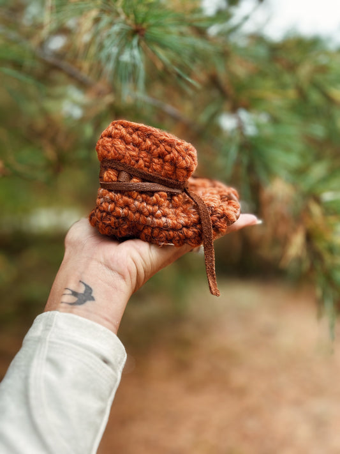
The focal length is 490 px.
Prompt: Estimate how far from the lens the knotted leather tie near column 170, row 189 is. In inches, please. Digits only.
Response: 13.3

